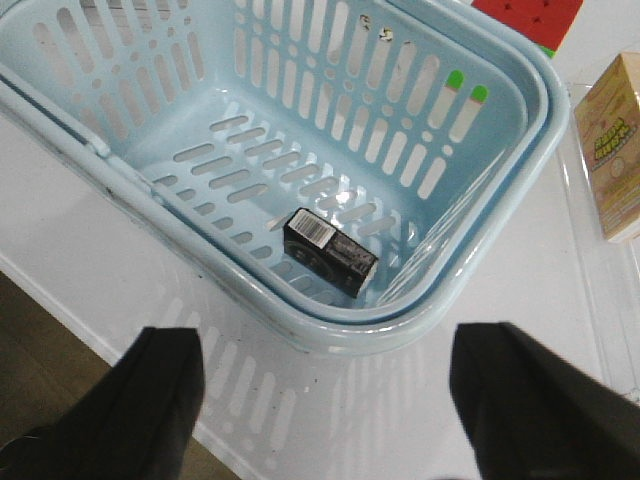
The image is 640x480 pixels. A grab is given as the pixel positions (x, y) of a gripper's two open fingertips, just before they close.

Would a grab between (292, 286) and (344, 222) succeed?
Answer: Yes

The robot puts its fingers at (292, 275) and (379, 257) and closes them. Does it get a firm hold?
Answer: No

